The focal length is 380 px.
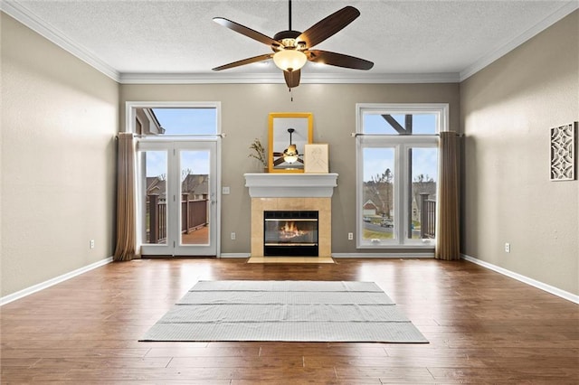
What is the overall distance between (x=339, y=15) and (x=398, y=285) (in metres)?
2.87

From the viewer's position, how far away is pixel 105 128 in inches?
222

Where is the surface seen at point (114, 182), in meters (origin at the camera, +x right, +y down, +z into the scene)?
(-2.77, -0.16, 5.96)

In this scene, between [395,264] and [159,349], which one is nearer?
[159,349]

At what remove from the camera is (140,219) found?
6.12 metres

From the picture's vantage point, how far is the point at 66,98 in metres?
4.63

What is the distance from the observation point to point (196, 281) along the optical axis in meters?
4.37

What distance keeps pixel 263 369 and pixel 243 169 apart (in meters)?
4.20

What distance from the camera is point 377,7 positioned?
386 centimetres

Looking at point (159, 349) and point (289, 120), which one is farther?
point (289, 120)

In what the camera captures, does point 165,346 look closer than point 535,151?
Yes

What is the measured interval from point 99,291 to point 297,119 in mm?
3751

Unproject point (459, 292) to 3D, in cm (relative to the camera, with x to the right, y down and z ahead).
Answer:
(177, 104, 393)

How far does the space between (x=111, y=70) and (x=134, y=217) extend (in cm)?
230

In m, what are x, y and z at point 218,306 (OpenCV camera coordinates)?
(-0.63, 1.02, 3.35)

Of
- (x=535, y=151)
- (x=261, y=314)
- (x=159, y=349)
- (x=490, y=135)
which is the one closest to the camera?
(x=159, y=349)

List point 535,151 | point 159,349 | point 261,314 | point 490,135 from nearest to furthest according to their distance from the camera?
point 159,349 → point 261,314 → point 535,151 → point 490,135

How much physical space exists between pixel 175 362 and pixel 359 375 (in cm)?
111

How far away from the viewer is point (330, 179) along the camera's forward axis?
596 cm

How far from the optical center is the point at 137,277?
4.60 m

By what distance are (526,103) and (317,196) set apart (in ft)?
9.99

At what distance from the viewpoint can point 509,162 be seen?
4.80 meters

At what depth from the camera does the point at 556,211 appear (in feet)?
13.0
